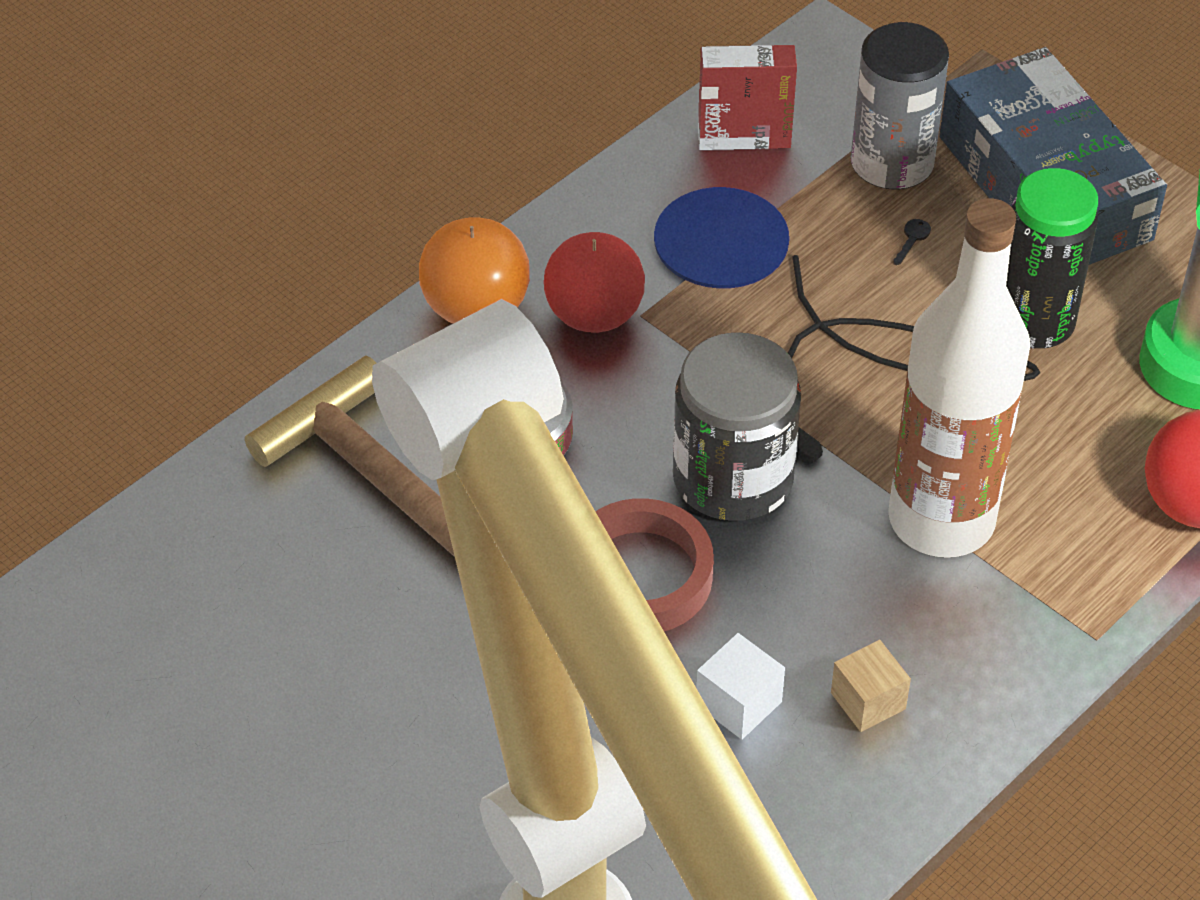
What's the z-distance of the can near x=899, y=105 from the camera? roughly 1.94 meters
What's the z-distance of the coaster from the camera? roughly 1.98 meters
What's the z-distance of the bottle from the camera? roughly 1.66 meters
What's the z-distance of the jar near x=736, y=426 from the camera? roughly 1.73 meters
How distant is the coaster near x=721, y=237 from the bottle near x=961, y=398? roughly 0.37 meters
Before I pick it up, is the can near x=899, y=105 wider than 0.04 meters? yes
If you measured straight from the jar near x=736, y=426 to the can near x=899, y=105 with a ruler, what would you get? roughly 0.35 meters
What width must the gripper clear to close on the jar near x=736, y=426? roughly 0.08 meters
